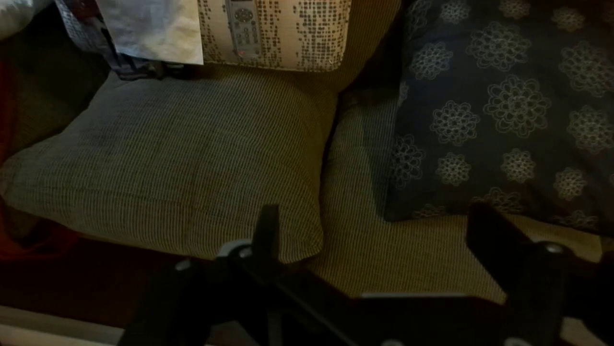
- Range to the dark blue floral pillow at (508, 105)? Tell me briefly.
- The dark blue floral pillow at (508, 105) lies at roughly 23 in from the camera.
